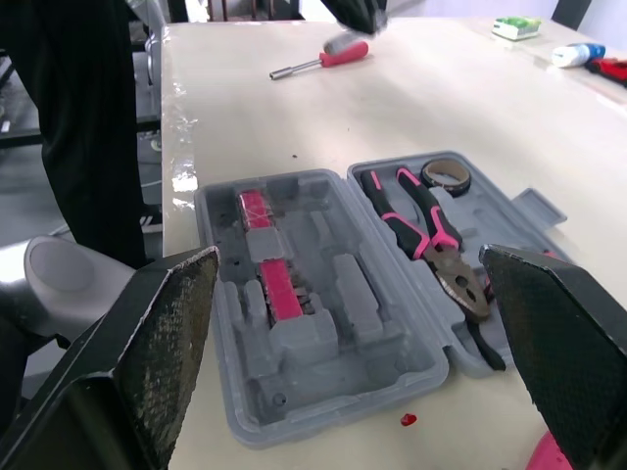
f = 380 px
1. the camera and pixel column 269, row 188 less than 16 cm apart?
No.
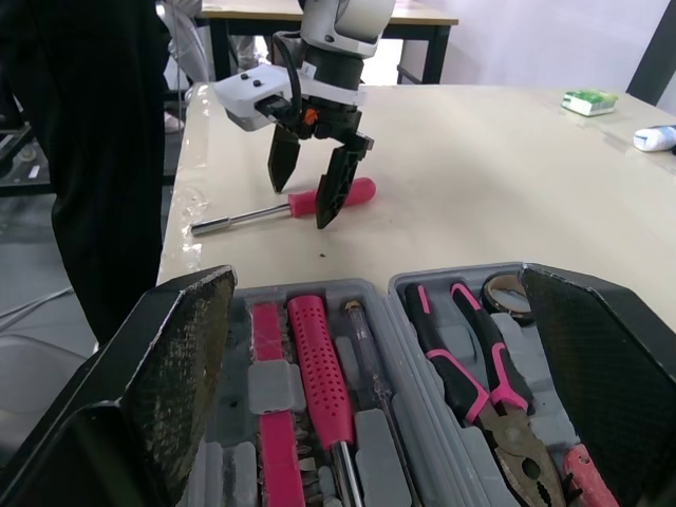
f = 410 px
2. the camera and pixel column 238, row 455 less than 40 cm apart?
Yes.
